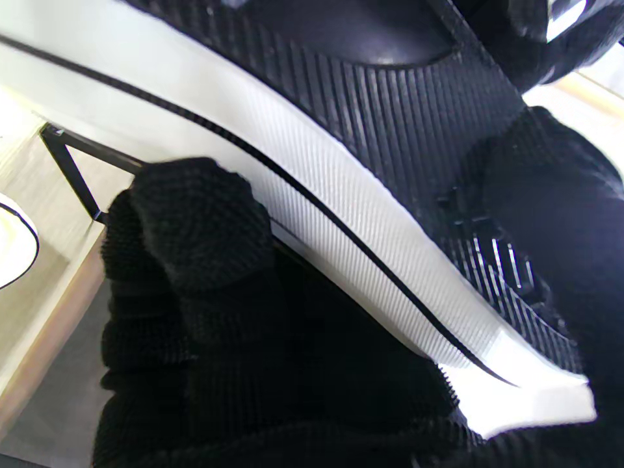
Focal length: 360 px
At what distance from the camera does pixel (13, 142) appear? Use cm. Leave out the unit. 26.4
If you measured from the camera, would pixel (149, 155) or pixel (86, 359) be closer? pixel (149, 155)
Which is further into the scene, pixel (64, 346) or pixel (206, 225)? pixel (64, 346)
From where this photo was taken, how far away is pixel (140, 91)? Use cm. Leave out the unit. 6.7
how far pixel (140, 91) from pixel (206, 225)
Use cm. Leave out the unit. 2.8
For this image, determine the depth of pixel (469, 220). Use cm. Leave out the unit. 7.9
